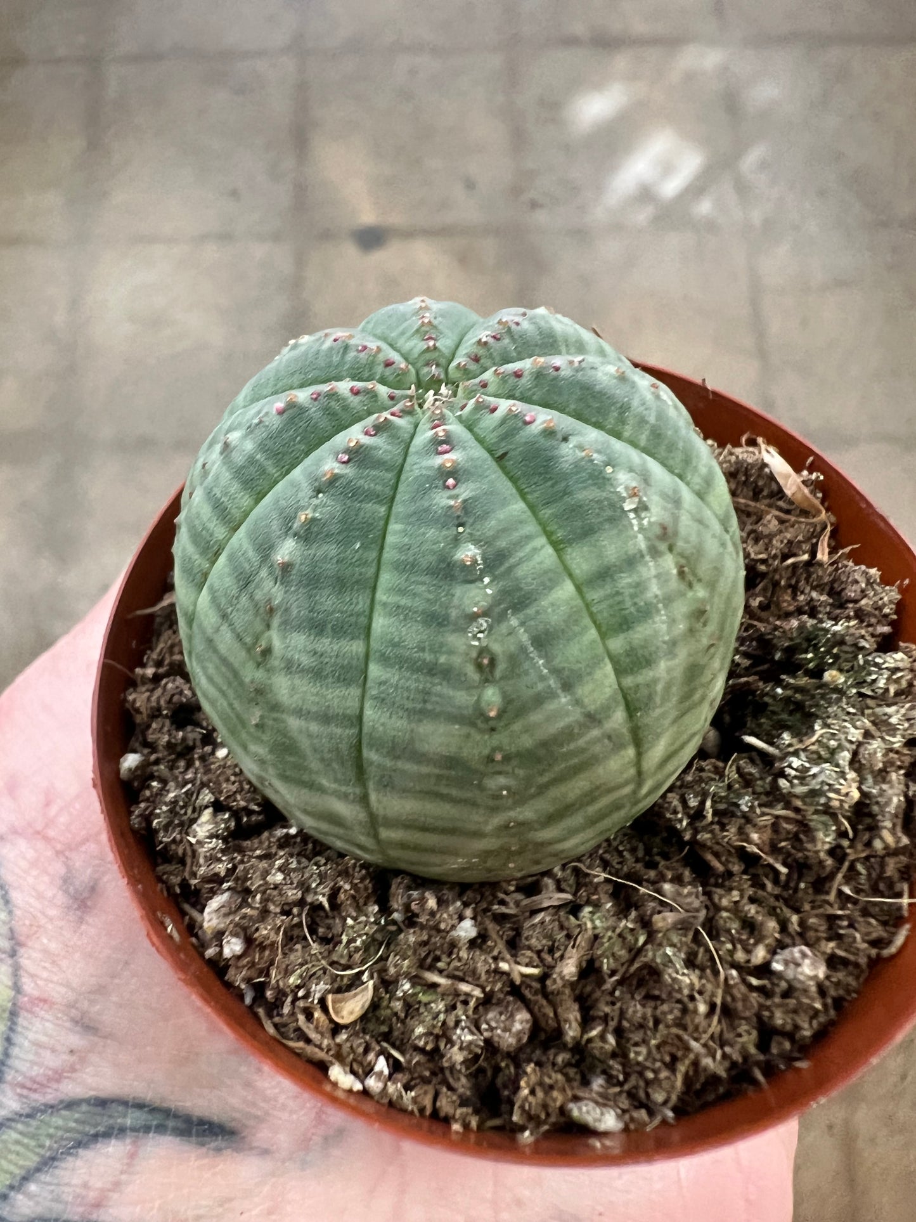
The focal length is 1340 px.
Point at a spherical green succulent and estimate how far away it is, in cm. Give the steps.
Pixel: (458, 585)
Endpoints: (326, 331), (585, 850)
Apparent size = √((585 − 326)² + (850 − 331)²) = 580 px
Actual size ≈ 5.4 cm
Distance = focal length × actual size / apparent size = 1340 × 5.4 / 580 = 12.5 cm
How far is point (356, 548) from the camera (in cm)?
12.1
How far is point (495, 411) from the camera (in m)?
0.125
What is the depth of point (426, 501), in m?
0.120
